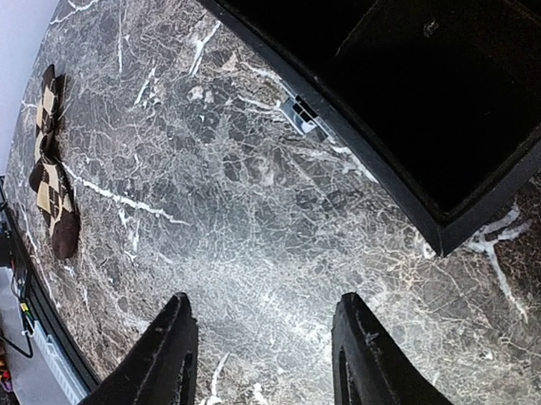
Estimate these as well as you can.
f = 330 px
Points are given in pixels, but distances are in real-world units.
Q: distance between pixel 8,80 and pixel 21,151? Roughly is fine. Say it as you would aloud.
Seventeen centimetres

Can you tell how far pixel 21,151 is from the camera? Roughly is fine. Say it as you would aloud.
Forty-six centimetres

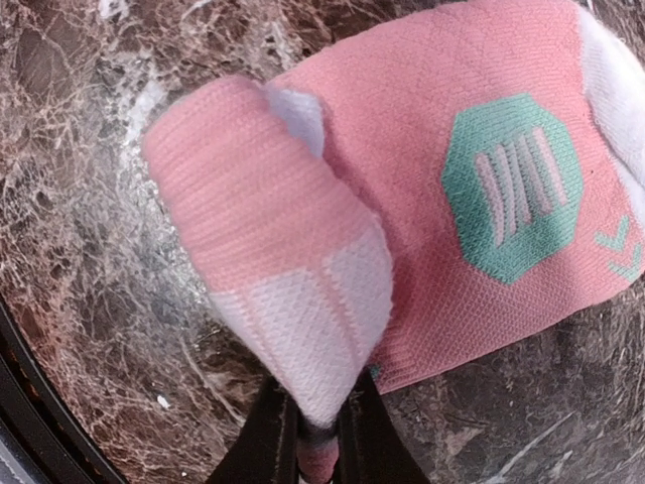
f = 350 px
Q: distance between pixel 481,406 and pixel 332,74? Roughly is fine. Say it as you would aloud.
Twelve centimetres

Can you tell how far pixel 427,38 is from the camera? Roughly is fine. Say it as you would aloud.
Seven centimetres

